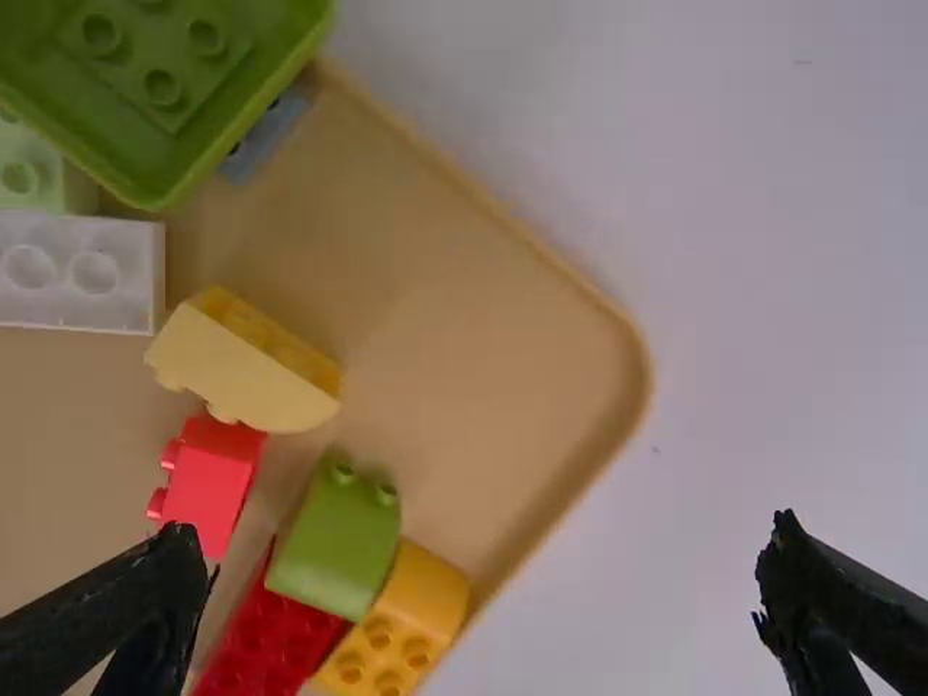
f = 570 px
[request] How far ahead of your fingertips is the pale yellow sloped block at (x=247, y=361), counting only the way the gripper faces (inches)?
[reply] 2.6 inches.
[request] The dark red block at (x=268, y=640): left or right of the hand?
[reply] Left.
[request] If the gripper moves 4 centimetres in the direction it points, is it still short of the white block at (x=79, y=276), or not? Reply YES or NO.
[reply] YES.
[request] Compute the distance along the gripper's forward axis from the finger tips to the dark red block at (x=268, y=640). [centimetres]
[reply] 5.6 centimetres.
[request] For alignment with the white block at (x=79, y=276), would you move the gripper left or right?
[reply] Left.
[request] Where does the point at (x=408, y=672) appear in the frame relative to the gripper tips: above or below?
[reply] Below.
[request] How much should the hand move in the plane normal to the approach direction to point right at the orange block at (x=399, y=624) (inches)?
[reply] Left 1.1 inches, down 3.8 inches.
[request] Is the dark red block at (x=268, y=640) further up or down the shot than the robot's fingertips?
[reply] Down.
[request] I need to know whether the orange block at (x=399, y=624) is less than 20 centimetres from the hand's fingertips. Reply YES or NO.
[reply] YES.
